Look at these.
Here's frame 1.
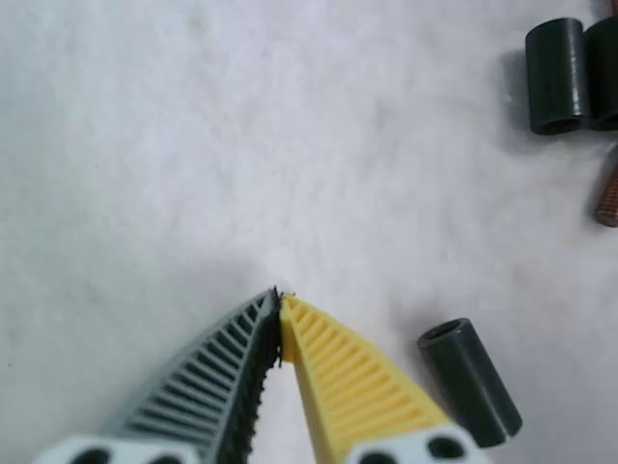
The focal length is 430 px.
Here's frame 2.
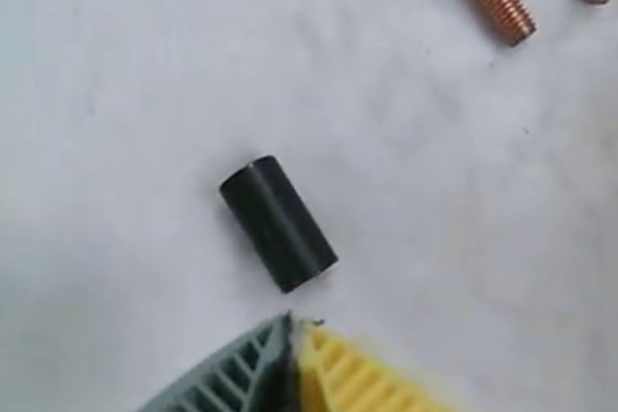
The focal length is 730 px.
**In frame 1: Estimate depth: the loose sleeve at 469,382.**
Approximately 0.128 meters.

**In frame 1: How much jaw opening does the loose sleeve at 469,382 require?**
Probably around 0.018 meters.

